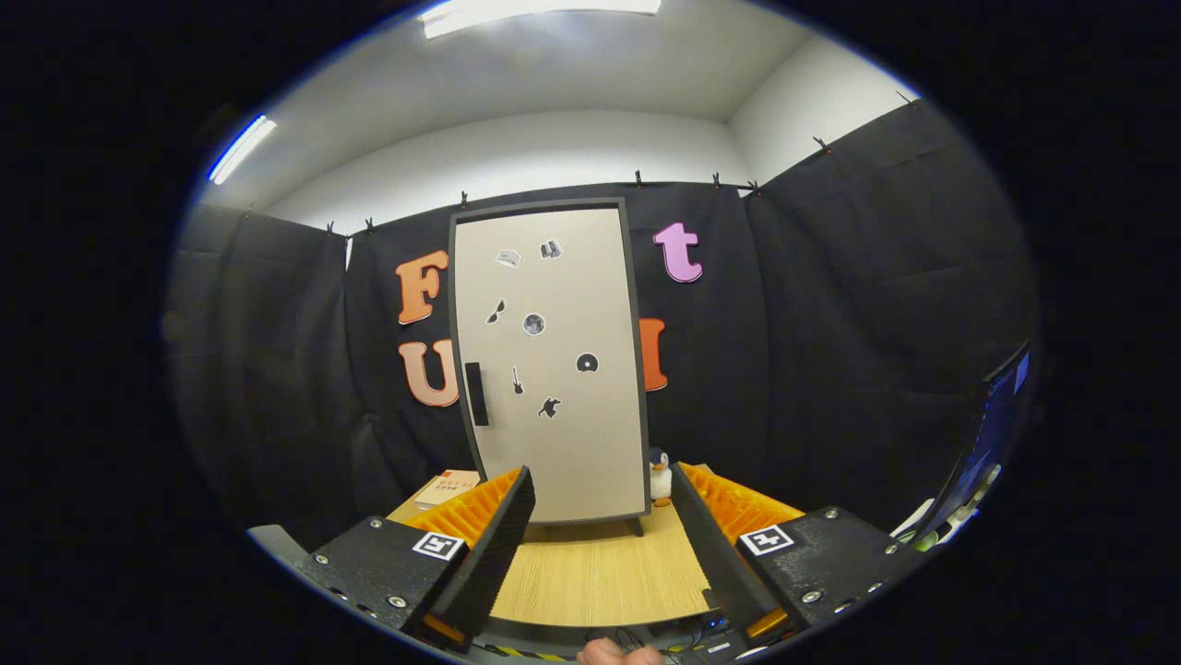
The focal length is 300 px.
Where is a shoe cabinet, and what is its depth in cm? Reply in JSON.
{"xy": [549, 360], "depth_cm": 48.6}
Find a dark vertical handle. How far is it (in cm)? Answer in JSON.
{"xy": [476, 393], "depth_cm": 46.9}
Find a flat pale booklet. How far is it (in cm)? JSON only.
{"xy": [447, 488], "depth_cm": 73.1}
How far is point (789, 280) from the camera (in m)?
1.014
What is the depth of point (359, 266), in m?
1.029
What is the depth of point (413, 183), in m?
1.119
